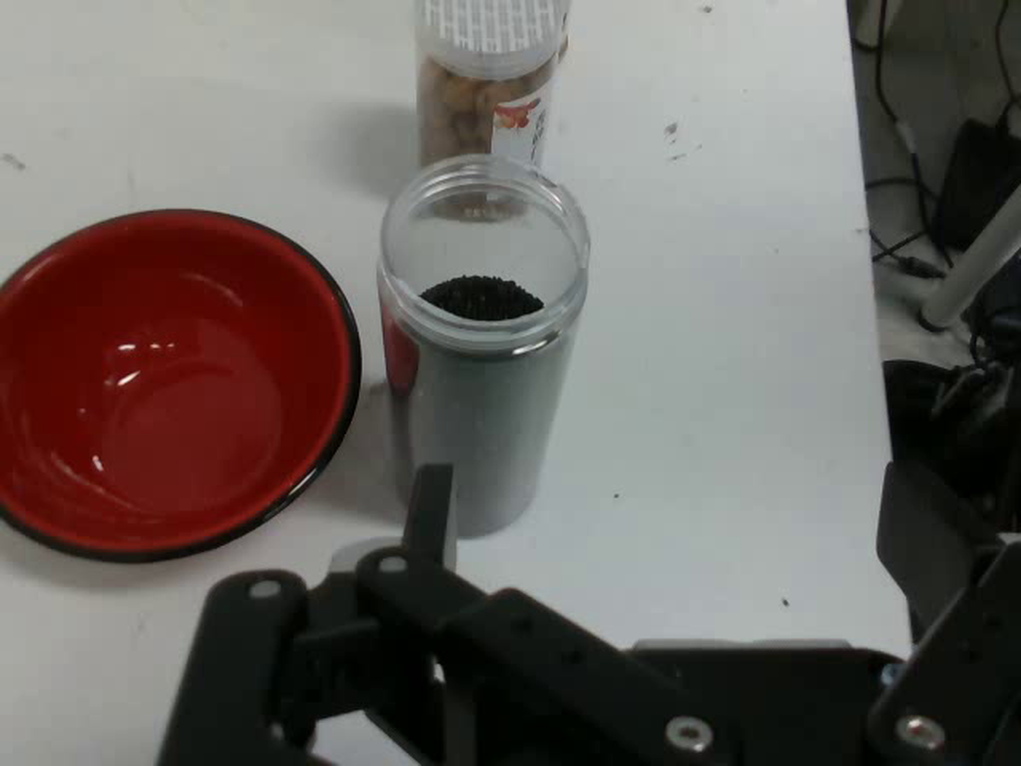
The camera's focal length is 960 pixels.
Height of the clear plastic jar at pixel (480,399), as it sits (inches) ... 7
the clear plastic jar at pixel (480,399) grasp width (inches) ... 2
